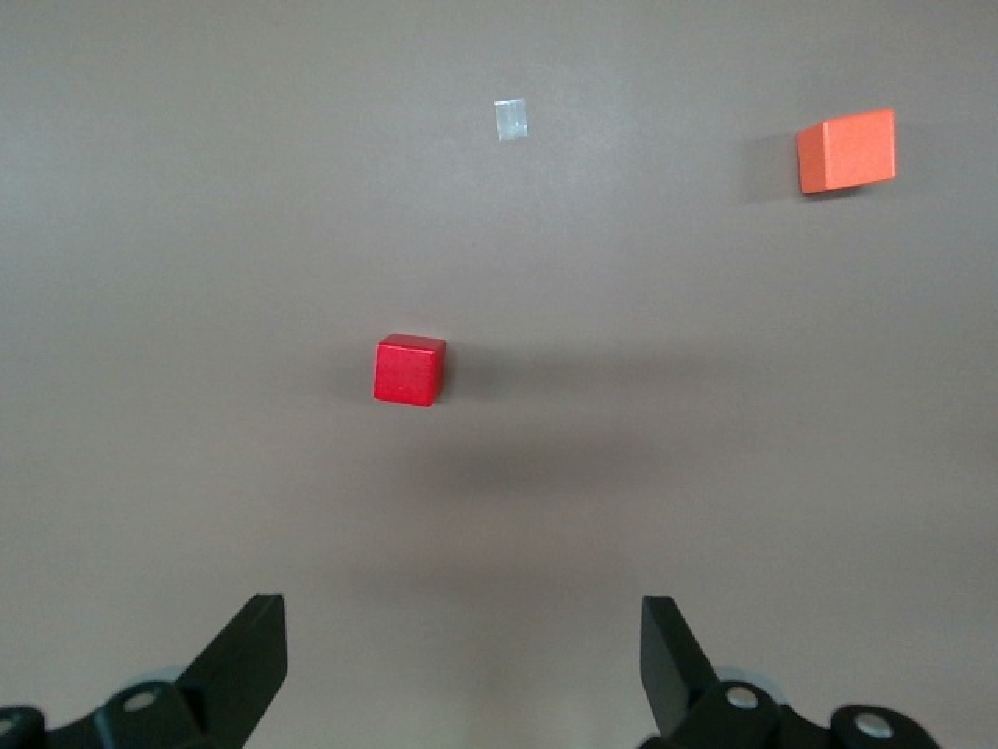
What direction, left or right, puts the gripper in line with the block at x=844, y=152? right
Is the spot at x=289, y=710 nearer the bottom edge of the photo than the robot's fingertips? yes
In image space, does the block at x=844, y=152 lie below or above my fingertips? above
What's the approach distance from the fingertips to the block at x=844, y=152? about 297 millimetres
